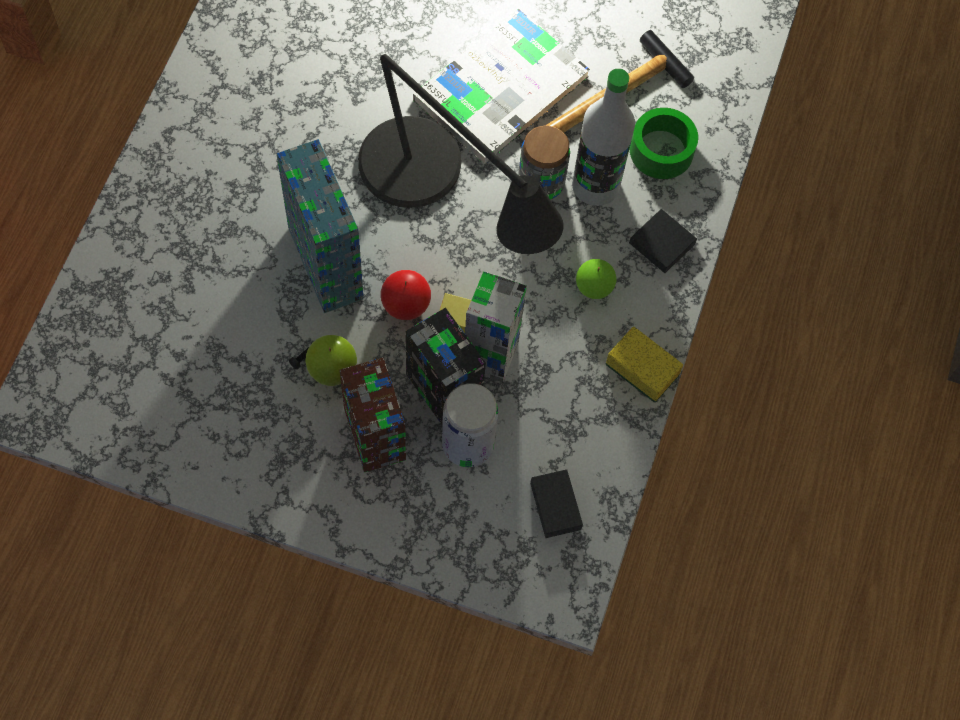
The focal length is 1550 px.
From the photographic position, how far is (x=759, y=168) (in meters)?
3.375

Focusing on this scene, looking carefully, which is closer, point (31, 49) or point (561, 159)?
point (561, 159)

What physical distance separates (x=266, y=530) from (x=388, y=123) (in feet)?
2.252

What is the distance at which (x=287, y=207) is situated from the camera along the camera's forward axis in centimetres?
230.2

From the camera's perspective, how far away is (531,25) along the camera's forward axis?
253.8 centimetres

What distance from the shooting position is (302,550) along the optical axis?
2.196 meters

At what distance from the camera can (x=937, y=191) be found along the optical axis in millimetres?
3369

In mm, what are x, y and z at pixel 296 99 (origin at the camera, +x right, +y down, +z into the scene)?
(-295, -419, 2491)

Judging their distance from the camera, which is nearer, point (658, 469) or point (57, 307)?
point (57, 307)

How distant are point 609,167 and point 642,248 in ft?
0.470

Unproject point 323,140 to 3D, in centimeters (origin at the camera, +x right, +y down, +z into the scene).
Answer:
(-24.9, -34.9, 246.2)

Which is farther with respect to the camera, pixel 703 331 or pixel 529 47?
pixel 703 331

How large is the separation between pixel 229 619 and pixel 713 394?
3.489 ft

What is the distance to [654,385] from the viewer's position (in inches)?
89.48

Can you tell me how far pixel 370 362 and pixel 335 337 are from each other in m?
0.130

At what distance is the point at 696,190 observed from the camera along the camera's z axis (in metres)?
2.451

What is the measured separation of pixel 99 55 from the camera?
342.7cm
